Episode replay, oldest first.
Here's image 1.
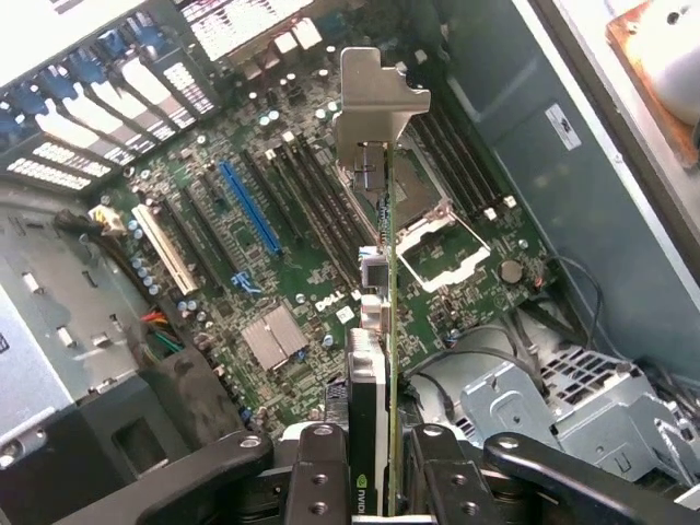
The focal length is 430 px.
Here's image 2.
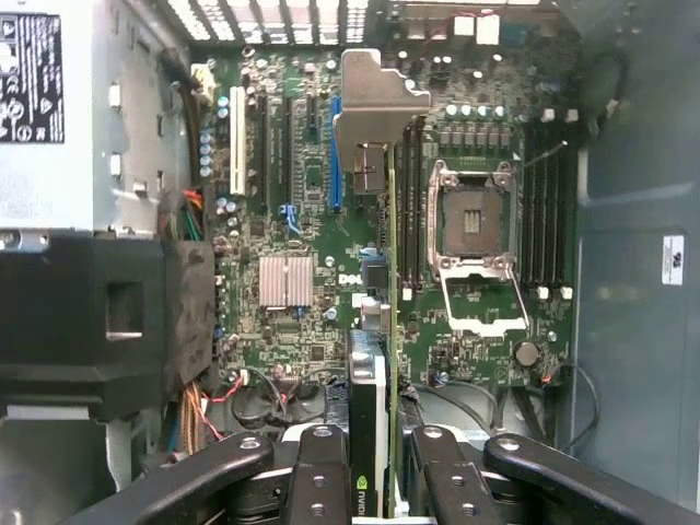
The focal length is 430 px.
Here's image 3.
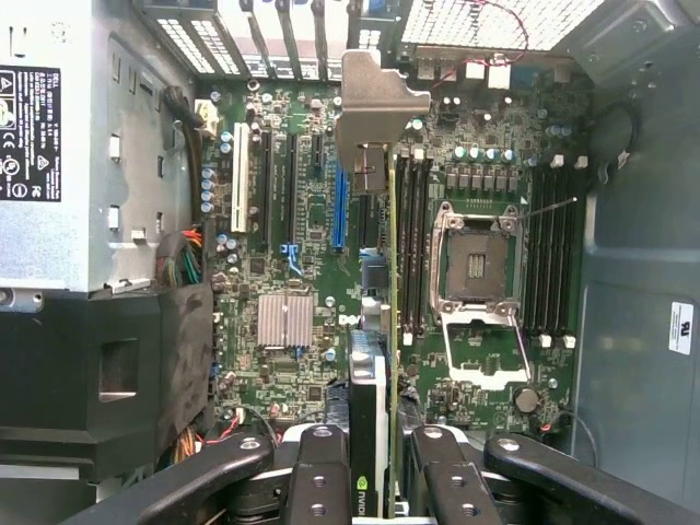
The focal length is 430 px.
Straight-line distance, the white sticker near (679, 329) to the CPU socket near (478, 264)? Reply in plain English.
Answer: Roughly 5.7 inches.
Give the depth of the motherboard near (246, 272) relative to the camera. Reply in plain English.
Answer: It's about 14.1 inches away.
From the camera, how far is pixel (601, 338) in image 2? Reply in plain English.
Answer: 13.2 inches from the camera.
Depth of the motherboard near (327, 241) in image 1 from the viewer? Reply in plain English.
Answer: 14.9 inches, roughly.
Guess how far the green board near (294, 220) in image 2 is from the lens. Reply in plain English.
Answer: 14.4 inches, roughly.
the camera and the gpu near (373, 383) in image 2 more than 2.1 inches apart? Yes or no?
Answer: Yes.
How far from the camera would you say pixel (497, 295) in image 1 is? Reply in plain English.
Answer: Pixel (497, 295) in image 1 sits about 15.2 inches away.
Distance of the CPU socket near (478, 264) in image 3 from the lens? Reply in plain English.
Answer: The depth is 14.2 inches.
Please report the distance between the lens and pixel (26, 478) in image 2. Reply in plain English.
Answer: Somewhere near 10.1 inches.
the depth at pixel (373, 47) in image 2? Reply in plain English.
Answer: The depth is 14.1 inches.
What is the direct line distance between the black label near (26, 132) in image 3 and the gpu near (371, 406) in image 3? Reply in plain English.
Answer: roughly 8.3 inches
